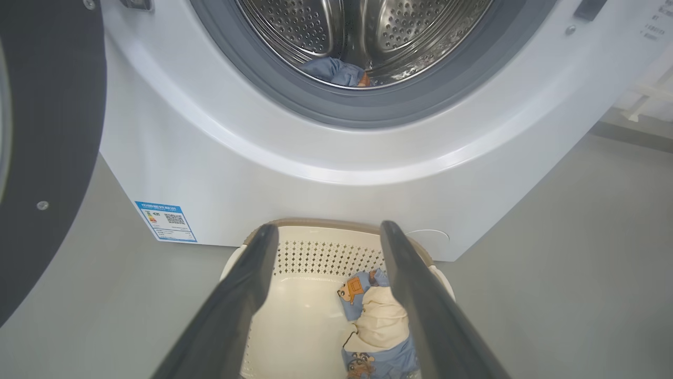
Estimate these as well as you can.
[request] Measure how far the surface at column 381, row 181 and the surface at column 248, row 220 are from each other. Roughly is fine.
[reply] 8 inches
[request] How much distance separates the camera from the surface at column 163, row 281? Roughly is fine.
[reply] 17 inches
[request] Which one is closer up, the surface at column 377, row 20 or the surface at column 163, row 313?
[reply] the surface at column 163, row 313
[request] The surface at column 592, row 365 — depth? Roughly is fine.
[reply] 17 inches
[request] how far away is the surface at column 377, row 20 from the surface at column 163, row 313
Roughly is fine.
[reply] 24 inches
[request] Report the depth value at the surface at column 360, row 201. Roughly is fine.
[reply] 15 inches
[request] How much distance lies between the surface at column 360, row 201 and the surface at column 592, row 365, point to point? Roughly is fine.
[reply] 21 inches
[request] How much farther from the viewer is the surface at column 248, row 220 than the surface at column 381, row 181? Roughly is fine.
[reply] 2 inches
